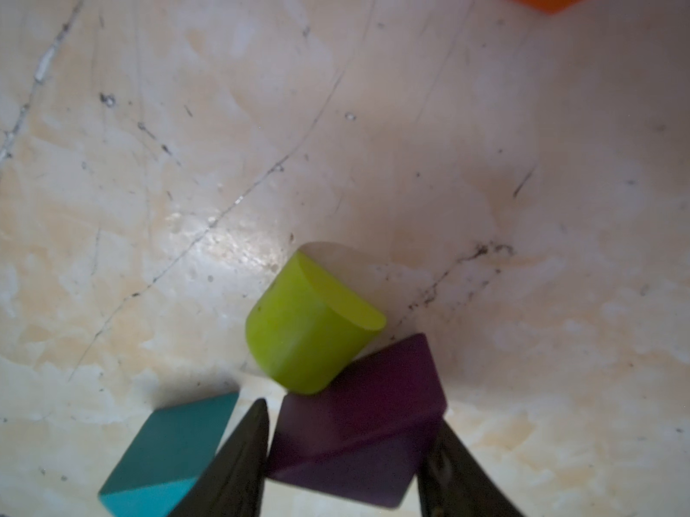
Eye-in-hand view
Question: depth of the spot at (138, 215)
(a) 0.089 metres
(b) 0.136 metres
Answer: a

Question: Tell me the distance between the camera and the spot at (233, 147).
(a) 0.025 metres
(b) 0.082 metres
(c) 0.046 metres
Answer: b

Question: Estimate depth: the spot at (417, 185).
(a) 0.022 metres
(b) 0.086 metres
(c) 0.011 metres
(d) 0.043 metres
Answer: b

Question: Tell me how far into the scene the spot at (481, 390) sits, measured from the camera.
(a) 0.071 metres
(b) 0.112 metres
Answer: b

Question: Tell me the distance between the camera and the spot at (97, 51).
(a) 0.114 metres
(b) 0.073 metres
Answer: b

